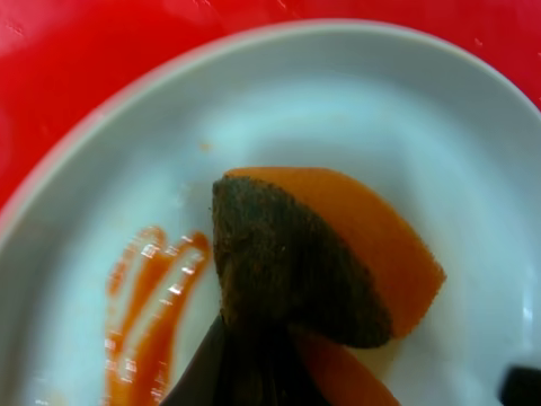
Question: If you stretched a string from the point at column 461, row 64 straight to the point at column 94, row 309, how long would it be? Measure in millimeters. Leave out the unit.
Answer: 132

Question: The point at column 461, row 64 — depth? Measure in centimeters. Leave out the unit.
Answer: 12.1

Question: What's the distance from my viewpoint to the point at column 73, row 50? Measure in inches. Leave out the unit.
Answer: 3.3

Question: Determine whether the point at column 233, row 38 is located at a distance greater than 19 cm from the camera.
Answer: no

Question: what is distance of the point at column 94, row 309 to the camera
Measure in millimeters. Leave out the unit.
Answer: 91

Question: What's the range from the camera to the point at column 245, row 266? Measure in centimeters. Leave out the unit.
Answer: 8.8

